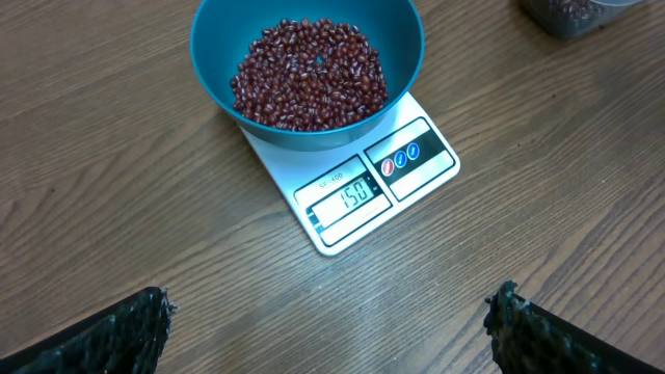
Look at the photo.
The gripper should point straight at the blue bowl @ x=230, y=21. How far must it move in each in-plane direction?
A: right: 0.084 m, up: 0.074 m
B: left: 0.084 m, up: 0.074 m
C: right: 0.084 m, down: 0.074 m
D: left: 0.084 m, down: 0.074 m
B
Tell me which way, left or right, the TCP should go for the white scale @ x=349, y=185.
A: right
B: left
A
Would the blue bowl @ x=230, y=21 remain out ahead of the end effector after it moves 0.39 m forward?
A: Yes
B: No
B
Quick one: depth of the white scale @ x=349, y=185?
A: 0.102 m
B: 0.291 m
C: 0.172 m
B
